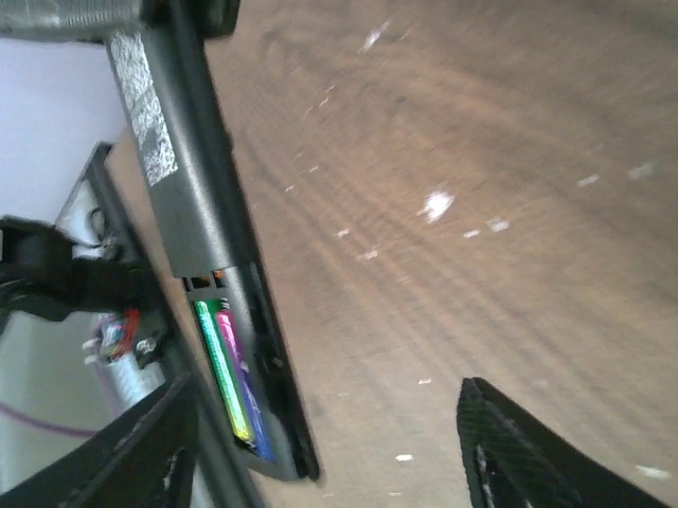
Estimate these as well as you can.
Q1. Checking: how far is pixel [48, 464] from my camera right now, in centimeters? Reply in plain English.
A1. From where the picture was taken, pixel [48, 464] is about 56.2 centimeters away.

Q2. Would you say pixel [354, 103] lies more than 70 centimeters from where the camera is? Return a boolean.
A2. false

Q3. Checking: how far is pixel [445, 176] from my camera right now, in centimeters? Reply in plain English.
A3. From the viewpoint of this photo, pixel [445, 176] is 27.5 centimeters away.

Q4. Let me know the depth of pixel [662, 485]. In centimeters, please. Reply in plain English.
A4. The z-distance from the camera to pixel [662, 485] is 18.3 centimeters.

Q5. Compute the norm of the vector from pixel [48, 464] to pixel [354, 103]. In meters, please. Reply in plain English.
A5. The distance from pixel [48, 464] to pixel [354, 103] is 0.624 meters.

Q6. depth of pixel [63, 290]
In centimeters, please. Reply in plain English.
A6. The distance between the lens and pixel [63, 290] is 40.6 centimeters.

